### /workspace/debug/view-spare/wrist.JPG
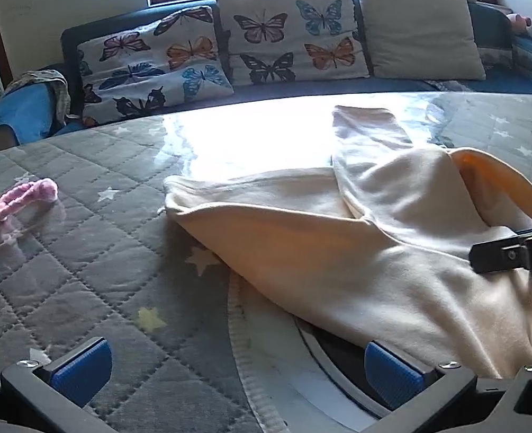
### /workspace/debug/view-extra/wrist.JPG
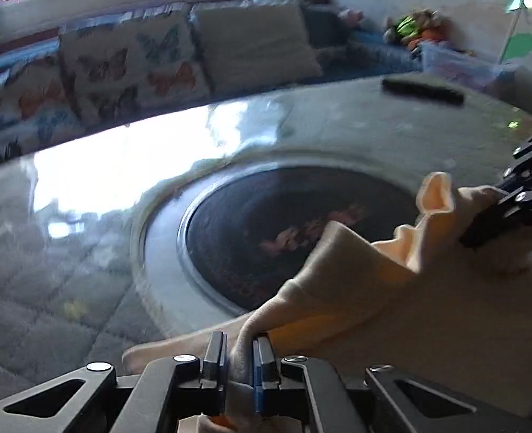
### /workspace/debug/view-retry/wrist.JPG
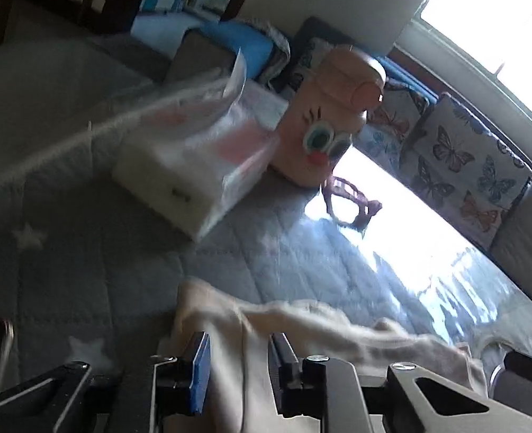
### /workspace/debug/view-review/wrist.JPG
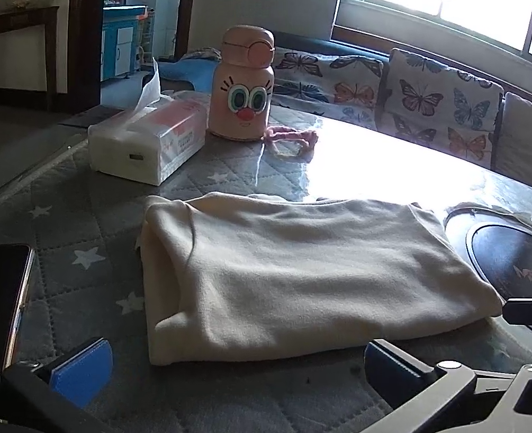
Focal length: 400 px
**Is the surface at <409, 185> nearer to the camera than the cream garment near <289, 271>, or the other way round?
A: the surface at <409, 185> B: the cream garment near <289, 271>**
B

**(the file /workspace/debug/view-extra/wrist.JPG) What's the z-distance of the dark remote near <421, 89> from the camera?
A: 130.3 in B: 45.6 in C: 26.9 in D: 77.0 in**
C

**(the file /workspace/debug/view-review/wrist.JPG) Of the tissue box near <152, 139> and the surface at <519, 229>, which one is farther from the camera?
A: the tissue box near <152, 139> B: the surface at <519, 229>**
B

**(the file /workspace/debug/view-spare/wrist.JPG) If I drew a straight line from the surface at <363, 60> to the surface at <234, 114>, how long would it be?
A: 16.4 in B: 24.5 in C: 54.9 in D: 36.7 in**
C

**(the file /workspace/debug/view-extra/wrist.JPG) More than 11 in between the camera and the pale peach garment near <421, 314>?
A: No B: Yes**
A

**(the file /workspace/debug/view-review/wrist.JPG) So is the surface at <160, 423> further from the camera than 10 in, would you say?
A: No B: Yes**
A

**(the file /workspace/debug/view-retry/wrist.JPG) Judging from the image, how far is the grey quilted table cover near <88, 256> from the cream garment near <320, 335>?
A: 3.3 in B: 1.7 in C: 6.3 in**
C

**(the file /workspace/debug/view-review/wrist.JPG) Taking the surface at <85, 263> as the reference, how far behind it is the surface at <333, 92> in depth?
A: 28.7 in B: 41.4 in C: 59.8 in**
C

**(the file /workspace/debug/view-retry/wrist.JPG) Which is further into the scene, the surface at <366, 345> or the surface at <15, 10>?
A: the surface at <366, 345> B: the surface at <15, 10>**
B

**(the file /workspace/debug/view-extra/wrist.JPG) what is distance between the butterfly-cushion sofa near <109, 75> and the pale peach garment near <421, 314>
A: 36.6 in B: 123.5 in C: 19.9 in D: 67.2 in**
D

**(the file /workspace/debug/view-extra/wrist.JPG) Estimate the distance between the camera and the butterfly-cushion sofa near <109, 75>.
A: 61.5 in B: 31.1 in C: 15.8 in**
A

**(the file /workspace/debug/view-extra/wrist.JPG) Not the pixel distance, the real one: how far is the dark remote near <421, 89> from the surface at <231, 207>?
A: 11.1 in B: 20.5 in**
B

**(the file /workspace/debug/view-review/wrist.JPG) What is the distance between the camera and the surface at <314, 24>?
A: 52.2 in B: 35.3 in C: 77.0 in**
C

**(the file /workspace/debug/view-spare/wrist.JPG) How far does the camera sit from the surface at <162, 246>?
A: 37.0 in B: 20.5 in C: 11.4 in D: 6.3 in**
C

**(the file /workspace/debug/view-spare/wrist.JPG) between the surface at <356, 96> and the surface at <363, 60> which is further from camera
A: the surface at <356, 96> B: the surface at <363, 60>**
B

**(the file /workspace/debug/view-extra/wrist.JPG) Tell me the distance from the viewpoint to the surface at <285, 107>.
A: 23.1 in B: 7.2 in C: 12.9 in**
A

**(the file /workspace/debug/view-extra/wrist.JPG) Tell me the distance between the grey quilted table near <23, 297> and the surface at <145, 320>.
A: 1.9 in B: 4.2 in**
B

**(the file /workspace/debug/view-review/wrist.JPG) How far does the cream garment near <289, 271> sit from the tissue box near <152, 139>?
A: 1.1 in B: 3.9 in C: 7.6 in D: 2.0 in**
C

